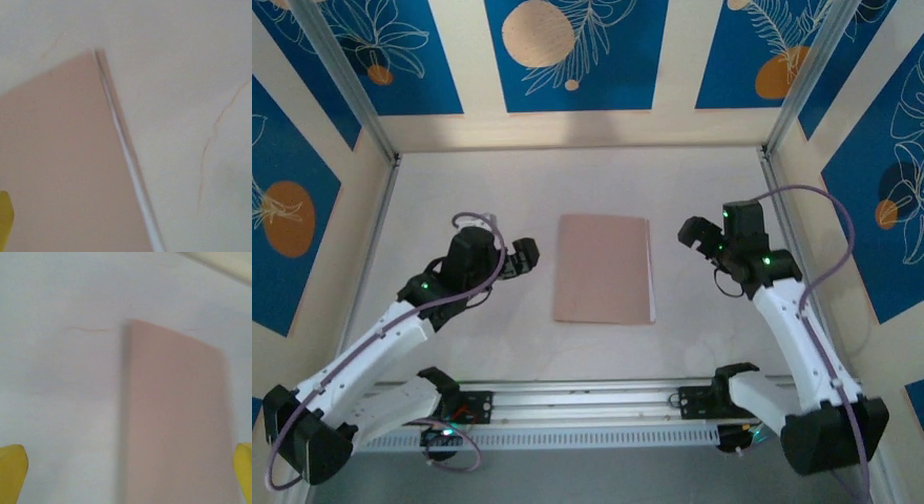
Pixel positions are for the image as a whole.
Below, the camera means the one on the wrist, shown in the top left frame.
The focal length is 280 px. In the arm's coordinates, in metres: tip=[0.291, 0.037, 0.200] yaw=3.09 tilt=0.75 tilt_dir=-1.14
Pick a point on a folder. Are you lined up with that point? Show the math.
Folder: at (55, 178)
Going straight down, the gripper lands at: (227, 176)
Offset right in the picture ≈ -0.208 m
Offset up in the picture ≈ -0.008 m
Picture right, in the arm's axes = (cos(yaw), sin(yaw)) = (cos(3.09), sin(3.09)) = (-0.999, 0.052)
Picture up, in the arm's axes = (-sin(yaw), cos(yaw)) = (-0.052, -0.999)
Move = offset right · picture right + offset up · picture up = -0.208 · (-0.999, 0.052) + (-0.008) · (-0.052, -0.999) = (0.208, -0.003) m
Goal = tip + move = (0.291, 0.037) + (0.208, -0.003) = (0.499, 0.034) m
Length of the move = √(0.208² + (-0.003)²) = 0.208 m
Lined up (within 0.02 m)? 0.208 ≥ 0.02, so no
